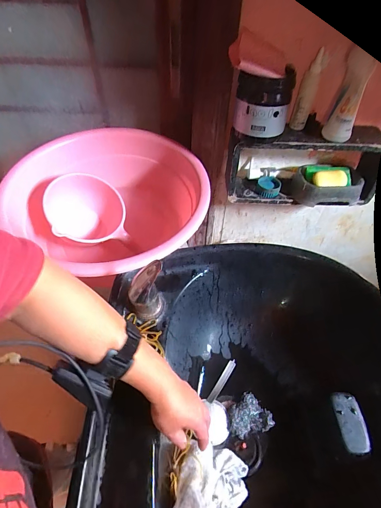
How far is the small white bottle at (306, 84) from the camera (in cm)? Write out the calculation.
Endpoints: (321, 47), (295, 130)
Actual size ≈ 18.6 cm
Size in pixels = sqrt((321 - 295)^2 + (130 - 47)^2) = 87 px
Focal length ≈ 290 px
Distance = focal length * actual size / size in pixels = 290 * 18.6 / 87 = 62.0 cm
